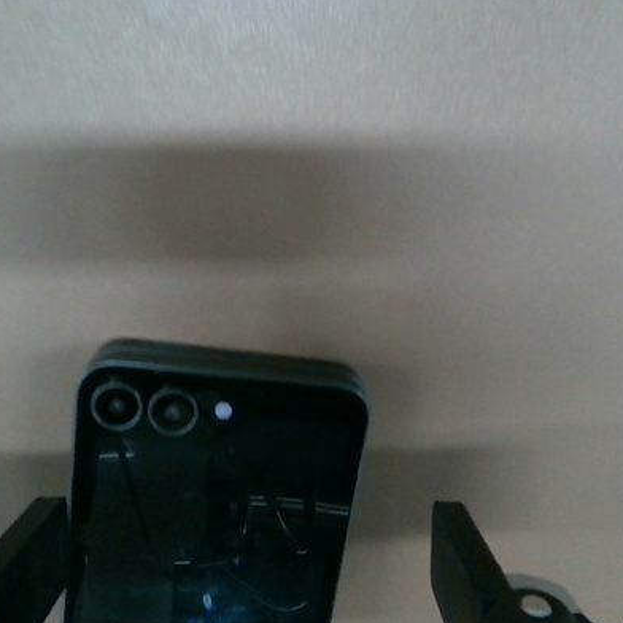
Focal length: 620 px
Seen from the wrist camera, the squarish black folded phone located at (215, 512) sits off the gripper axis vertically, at 0.6cm up.
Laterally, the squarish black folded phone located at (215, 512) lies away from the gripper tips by 0.8cm left.
